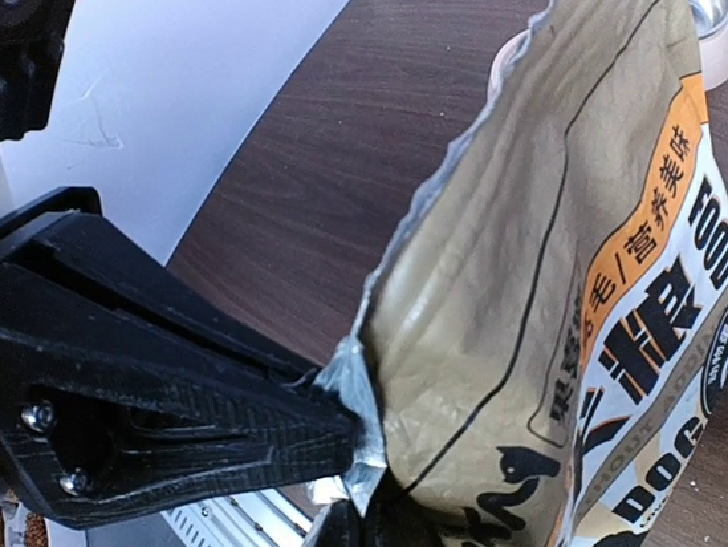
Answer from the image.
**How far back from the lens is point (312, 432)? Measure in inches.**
3.1

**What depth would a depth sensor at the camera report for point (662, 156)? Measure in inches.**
4.5

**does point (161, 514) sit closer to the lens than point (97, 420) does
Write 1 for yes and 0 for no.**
0

